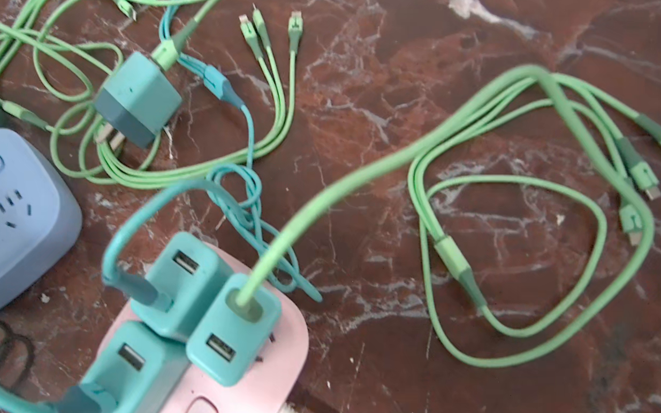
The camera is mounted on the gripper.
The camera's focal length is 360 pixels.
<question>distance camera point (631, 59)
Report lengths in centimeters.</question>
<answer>roughly 30.6 centimetres</answer>
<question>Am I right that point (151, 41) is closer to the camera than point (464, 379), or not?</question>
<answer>no</answer>
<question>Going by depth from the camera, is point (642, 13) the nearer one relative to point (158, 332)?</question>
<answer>no</answer>
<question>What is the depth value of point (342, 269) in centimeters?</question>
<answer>roughly 23.2 centimetres</answer>
